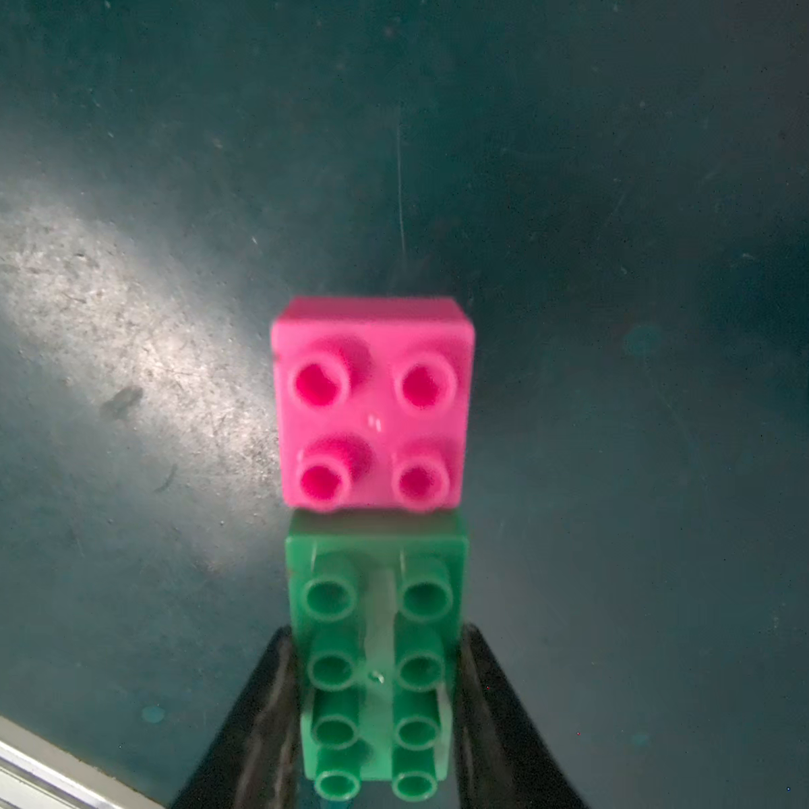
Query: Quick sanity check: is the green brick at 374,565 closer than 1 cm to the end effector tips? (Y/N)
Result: N
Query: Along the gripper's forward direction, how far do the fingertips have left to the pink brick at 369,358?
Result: about 0.9 cm
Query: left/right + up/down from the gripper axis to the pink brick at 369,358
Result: 0.1 cm to the right; 5.9 cm up
